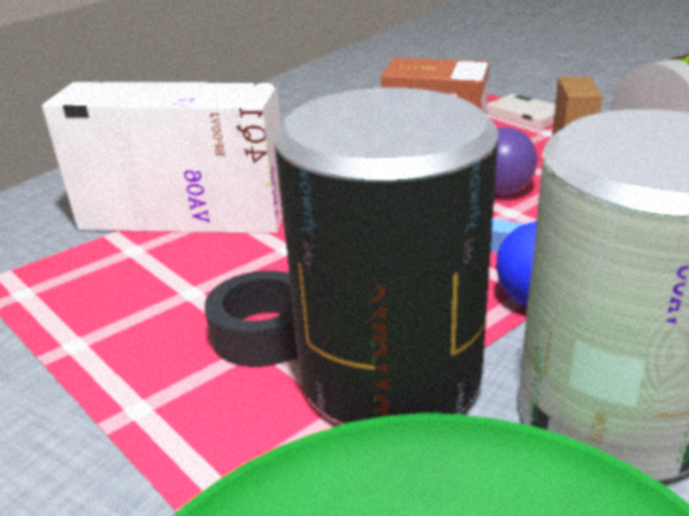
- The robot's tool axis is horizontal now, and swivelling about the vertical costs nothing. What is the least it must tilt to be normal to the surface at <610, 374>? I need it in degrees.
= 0
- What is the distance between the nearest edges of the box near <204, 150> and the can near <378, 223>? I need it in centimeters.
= 10.2
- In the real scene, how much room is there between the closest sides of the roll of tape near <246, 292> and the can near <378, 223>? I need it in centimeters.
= 0.4
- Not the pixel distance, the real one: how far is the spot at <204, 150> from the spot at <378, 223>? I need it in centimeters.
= 19.2
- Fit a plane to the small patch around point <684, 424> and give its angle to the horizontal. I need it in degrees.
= 90
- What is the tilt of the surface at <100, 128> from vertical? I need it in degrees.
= 0
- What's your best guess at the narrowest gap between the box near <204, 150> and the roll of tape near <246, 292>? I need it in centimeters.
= 6.9
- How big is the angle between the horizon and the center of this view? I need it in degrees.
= 31
